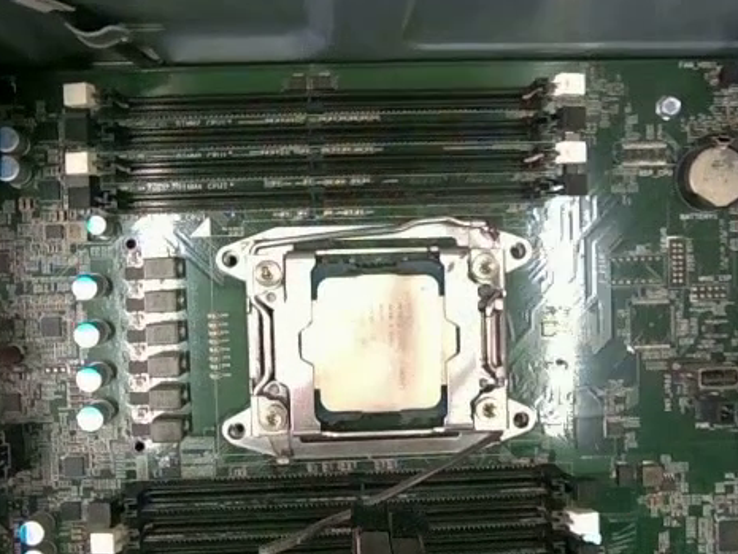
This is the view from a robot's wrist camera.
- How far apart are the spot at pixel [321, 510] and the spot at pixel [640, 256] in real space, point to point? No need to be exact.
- Just about 5 inches.
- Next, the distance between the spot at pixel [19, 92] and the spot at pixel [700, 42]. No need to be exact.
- They're about 9 inches apart.
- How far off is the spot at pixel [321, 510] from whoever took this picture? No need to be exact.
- Roughly 8 inches from the viewpoint.
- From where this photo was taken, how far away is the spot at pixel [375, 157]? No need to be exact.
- Close to 8 inches.
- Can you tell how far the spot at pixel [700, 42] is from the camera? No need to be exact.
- It's roughly 8 inches from the lens.
